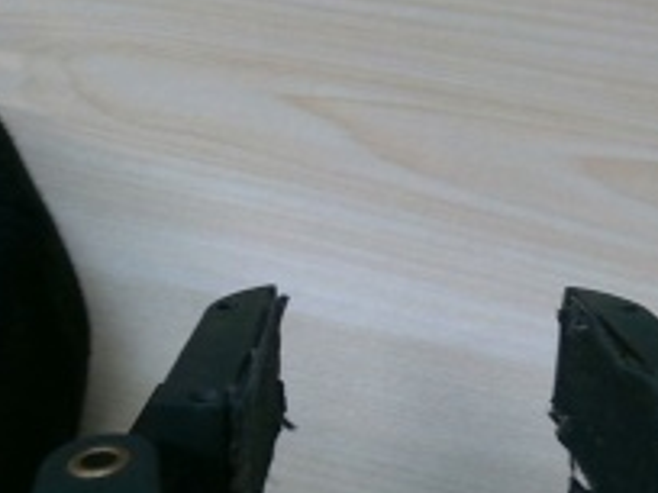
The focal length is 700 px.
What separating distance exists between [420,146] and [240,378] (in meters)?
0.126

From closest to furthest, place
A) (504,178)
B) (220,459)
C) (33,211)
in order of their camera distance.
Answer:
(220,459) → (33,211) → (504,178)

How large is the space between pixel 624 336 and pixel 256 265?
0.347 feet

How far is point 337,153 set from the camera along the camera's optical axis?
0.193m

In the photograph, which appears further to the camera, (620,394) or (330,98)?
(330,98)

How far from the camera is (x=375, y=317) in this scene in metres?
0.164

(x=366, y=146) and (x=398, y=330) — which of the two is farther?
(x=366, y=146)

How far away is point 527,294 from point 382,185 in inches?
1.88

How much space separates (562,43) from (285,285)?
0.116 metres

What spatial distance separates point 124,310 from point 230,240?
31 millimetres

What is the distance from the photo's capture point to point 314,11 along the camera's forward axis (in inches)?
8.90

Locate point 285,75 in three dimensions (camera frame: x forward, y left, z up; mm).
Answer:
(210, 12, 50)

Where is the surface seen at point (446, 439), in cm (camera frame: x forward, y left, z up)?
(14.7, -2.5, -4.2)

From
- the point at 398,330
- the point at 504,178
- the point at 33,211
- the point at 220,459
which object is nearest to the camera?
the point at 220,459

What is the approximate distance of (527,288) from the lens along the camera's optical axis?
6.57 inches

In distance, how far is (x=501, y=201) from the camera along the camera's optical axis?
0.181 meters

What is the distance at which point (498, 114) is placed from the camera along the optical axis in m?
0.198

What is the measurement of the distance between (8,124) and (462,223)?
132 millimetres

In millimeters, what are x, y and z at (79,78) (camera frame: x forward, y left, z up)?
(213, 74, 49)

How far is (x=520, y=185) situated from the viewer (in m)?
0.184

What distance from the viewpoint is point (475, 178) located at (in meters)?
0.186

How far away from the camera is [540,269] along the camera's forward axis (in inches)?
6.67

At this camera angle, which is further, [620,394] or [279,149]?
[279,149]
